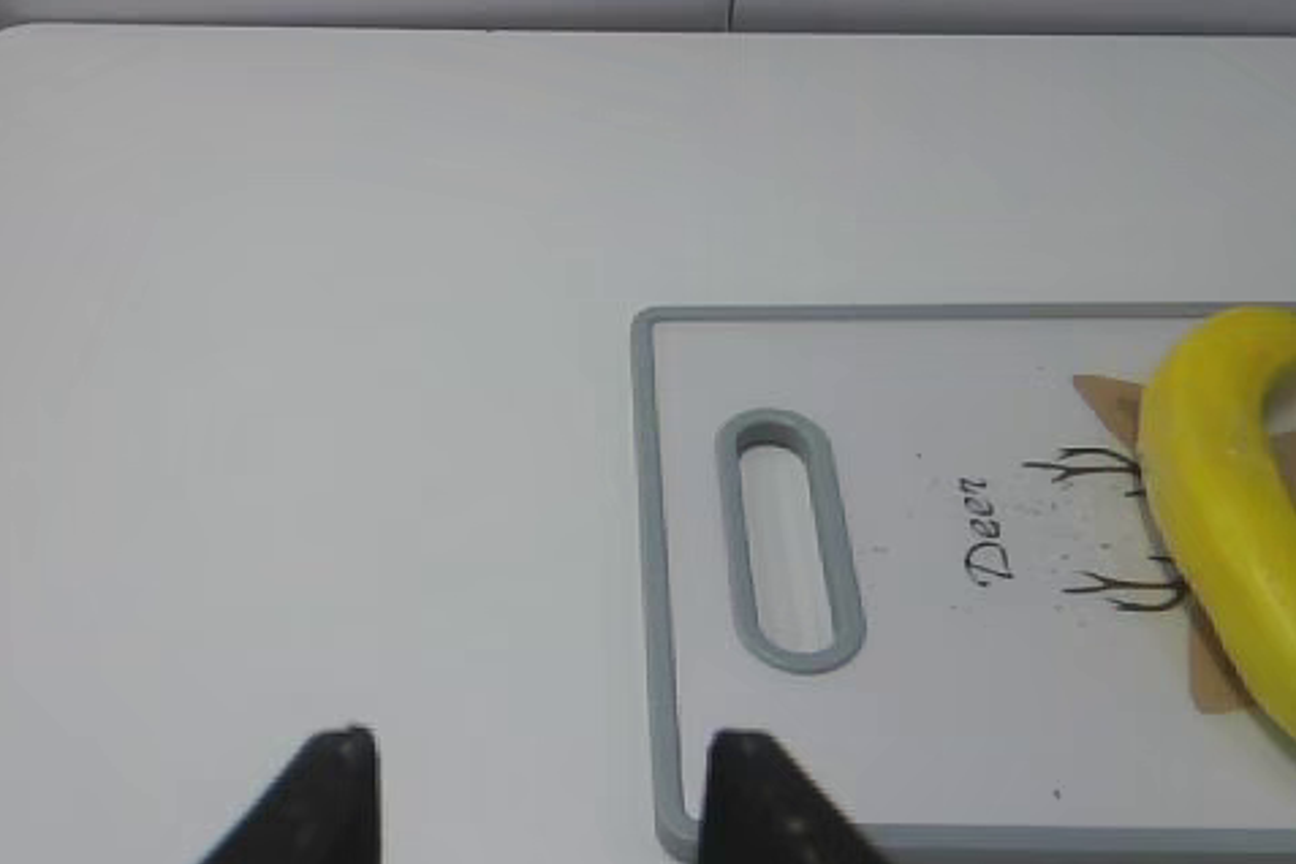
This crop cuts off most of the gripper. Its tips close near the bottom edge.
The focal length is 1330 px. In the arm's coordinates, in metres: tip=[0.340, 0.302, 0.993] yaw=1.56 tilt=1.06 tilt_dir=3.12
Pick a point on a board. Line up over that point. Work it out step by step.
Board: at (976, 648)
Where the gripper would land: below the picture
Gap right in the picture ≈ 0.141 m
Gap up in the picture ≈ 0.173 m
Picture right, in the arm's axes = (cos(yaw), sin(yaw)) = (cos(1.56), sin(1.56)) = (0.011, 1.000)
Picture up, in the arm's axes = (-sin(yaw), cos(yaw)) = (-1.000, 0.011)
Move = gap right * picture right + gap up * picture up = 0.141 * (0.011, 1.000) + 0.173 * (-1.000, 0.011) = (-0.171, 0.143) m
Target = tip + move = (0.340, 0.302) + (-0.171, 0.143) = (0.169, 0.445) m
Distance to move = sqrt((-0.171)^2 + 0.143^2) = 0.223 m
Lined up before the move (within 0.02 m)? 0.223 >= 0.02, so no
